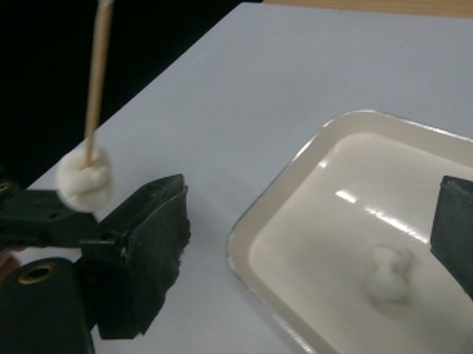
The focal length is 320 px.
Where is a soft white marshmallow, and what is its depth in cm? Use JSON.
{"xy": [84, 183], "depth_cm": 12.5}
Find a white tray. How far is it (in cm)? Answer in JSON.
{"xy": [348, 202], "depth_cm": 21.7}
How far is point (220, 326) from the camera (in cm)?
20.2
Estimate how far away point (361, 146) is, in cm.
24.1
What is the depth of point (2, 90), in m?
0.683
